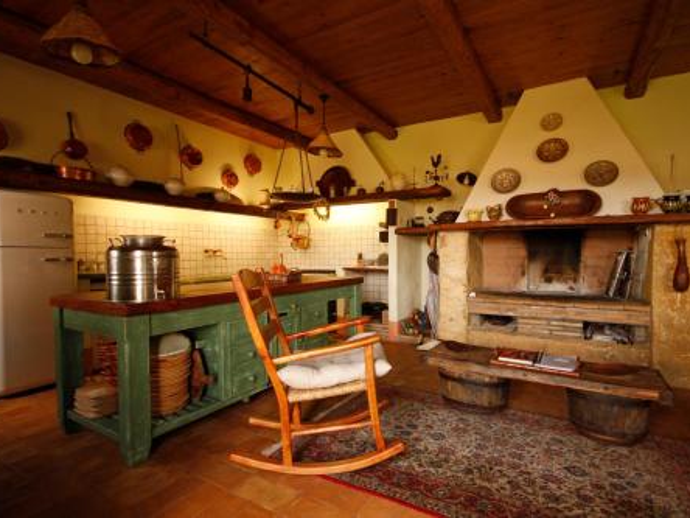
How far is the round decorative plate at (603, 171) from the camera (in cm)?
332.6
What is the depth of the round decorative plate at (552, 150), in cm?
355.1
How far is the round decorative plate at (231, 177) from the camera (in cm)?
487.7
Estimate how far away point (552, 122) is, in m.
3.58
